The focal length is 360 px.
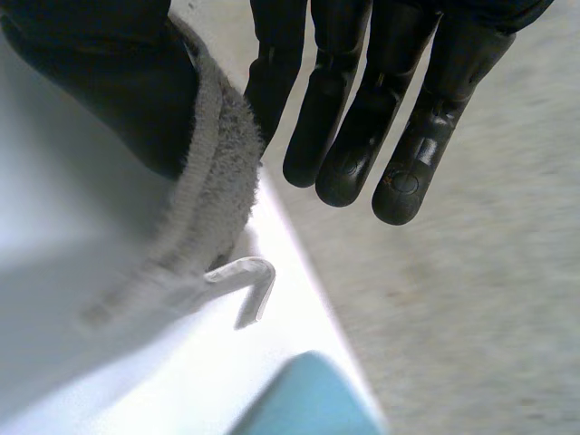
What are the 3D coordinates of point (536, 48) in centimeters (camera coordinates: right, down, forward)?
(33.3, -22.2, 47.3)

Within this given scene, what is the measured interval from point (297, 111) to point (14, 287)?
0.485 meters

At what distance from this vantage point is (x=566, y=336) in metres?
0.481

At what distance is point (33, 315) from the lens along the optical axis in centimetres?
19.8

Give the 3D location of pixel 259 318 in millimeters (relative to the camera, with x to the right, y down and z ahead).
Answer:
(-30, 114, 393)

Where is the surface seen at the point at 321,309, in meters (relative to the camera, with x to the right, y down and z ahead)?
(0.054, 0.150, 0.566)

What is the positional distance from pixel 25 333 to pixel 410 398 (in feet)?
1.802

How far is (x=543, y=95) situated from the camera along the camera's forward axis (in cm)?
47.3

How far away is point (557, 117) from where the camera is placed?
469 mm

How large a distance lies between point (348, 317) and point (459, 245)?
20.7 centimetres

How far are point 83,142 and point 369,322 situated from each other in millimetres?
476

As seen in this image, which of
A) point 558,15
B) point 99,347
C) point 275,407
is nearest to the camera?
point 99,347

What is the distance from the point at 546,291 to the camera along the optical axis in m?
0.486

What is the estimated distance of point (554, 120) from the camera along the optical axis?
47.1 cm

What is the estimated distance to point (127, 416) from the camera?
0.217 metres

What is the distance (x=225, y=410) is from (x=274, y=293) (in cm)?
17.8

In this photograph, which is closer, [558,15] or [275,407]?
[275,407]

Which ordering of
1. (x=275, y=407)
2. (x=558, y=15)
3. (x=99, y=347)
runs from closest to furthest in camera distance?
(x=99, y=347)
(x=275, y=407)
(x=558, y=15)

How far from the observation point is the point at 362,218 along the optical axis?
1.870 ft

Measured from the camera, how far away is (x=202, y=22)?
2.130ft

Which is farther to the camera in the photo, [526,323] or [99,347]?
[526,323]

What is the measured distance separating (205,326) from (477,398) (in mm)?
451

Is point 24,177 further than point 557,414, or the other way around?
point 557,414
